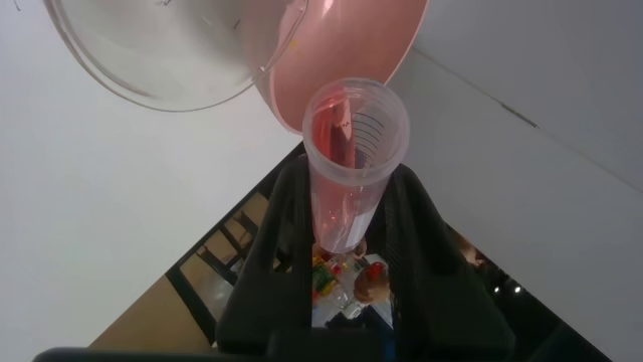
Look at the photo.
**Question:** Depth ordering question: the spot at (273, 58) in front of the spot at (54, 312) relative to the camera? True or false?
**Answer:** true

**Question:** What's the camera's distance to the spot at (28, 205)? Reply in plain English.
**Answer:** Relative to the camera, the spot at (28, 205) sits at a depth of 8.3 inches.

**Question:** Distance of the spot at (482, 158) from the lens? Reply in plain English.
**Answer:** The spot at (482, 158) has a depth from the camera of 18.3 inches.

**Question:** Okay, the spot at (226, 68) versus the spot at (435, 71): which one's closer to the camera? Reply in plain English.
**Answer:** Of the spot at (226, 68) and the spot at (435, 71), the shallower in depth is the spot at (226, 68).

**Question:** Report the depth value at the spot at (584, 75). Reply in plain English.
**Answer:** The distance from the camera to the spot at (584, 75) comes out to 10.7 inches.

